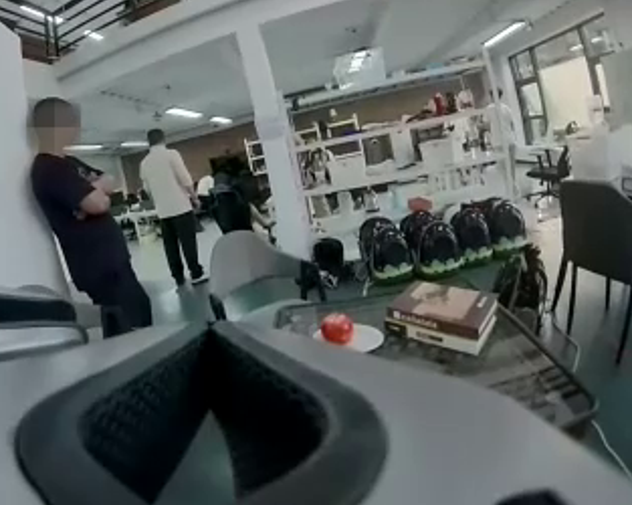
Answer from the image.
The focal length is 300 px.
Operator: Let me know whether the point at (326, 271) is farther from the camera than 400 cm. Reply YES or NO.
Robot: NO
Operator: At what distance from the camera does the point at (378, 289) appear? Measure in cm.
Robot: Maybe 247.9 cm.
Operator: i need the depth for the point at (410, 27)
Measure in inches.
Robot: That's 138.2 in.
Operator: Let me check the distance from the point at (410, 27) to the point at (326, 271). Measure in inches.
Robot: Around 132.5 in.
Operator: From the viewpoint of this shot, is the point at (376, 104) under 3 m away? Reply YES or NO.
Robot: NO
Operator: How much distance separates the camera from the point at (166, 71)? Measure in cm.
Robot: About 308.7 cm from the camera.
